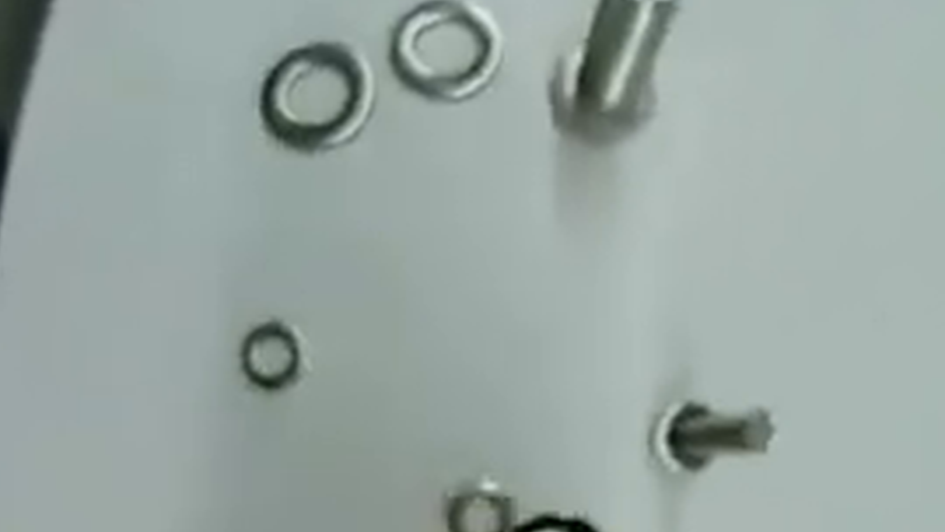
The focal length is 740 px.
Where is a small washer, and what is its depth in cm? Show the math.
Location: (439, 15)
Edges: (393, 50), (498, 50)
Span in pixels = 498 - 393 = 105 px
Actual span ≈ 3.4 cm
Depth = focal length * actual span / span in pixels = 740 * 3.4 / 105 = 24.0 cm
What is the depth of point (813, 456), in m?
0.204
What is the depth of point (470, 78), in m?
0.228
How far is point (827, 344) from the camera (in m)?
0.213
